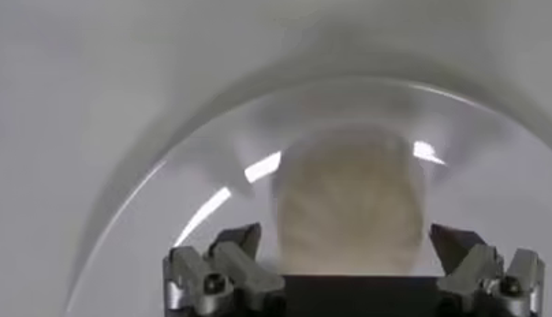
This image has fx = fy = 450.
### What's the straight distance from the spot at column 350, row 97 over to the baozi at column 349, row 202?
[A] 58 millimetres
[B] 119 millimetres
A

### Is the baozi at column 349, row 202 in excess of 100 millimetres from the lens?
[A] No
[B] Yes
B

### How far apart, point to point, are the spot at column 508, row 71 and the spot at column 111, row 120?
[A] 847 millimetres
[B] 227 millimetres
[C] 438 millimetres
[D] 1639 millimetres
B

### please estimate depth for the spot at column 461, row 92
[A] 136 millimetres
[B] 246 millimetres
B

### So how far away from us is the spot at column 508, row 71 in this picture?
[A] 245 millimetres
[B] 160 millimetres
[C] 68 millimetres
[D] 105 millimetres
A

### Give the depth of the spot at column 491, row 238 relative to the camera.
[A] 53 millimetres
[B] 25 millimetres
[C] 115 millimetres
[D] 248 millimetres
D

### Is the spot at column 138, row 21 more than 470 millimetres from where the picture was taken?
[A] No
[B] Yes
A

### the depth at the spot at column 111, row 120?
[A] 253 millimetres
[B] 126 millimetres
A

